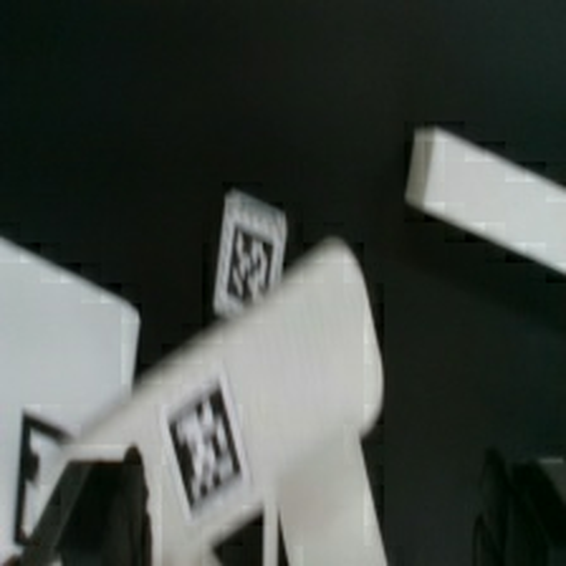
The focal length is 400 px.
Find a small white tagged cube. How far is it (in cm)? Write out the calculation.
Location: (253, 233)
Opposite edges: (221, 252), (282, 259)
Span in pixels = sqrt((282 - 221)^2 + (259 - 252)^2) = 61 px
Physical span ≈ 2.9 cm
Depth = focal length * physical span / span in pixels = 400 * 2.9 / 61 = 19.0 cm
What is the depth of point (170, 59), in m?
0.214
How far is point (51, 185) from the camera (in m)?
0.220
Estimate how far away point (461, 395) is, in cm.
23.5
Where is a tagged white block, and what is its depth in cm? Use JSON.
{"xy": [461, 183], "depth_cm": 19.1}
